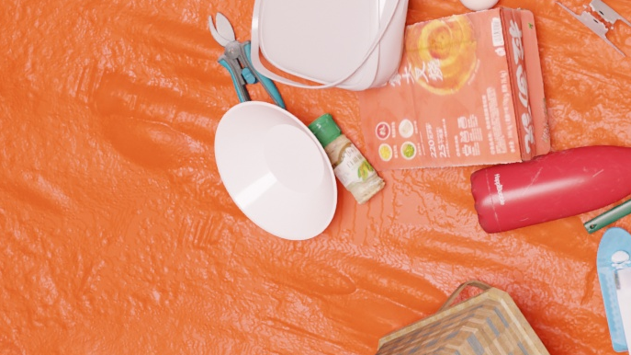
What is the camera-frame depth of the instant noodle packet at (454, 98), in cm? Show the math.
Opposite edges: (358, 95), (545, 95)
True span across the view ≈ 20.8 cm
Span in pixels = 545 − 358 = 187 px
Focal length ≈ 840 px
Depth = focal length × true span ÷ span in pixels = 840 × 20.8 ÷ 187 = 93.4 cm
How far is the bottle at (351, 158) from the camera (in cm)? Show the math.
Opposite edges: (313, 121), (373, 195)
True span across the view ≈ 11.2 cm
Span in pixels = √((373 − 313)² + (195 − 121)²) = 95 px
Depth = focal length × true span ÷ span in pixels = 840 × 11.2 ÷ 95 = 99.0 cm
